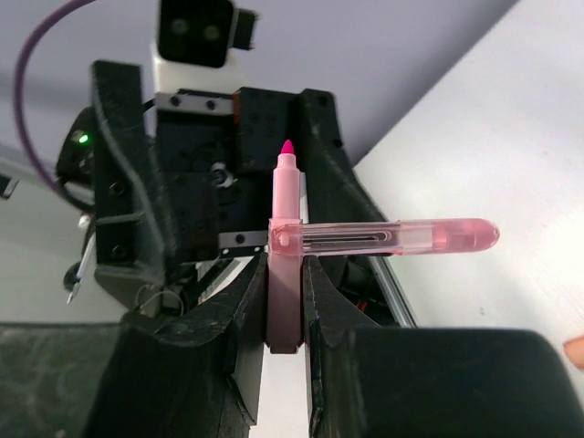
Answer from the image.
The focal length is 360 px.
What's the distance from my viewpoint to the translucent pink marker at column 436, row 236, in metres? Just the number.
0.132
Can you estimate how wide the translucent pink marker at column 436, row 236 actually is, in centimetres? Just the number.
1.2
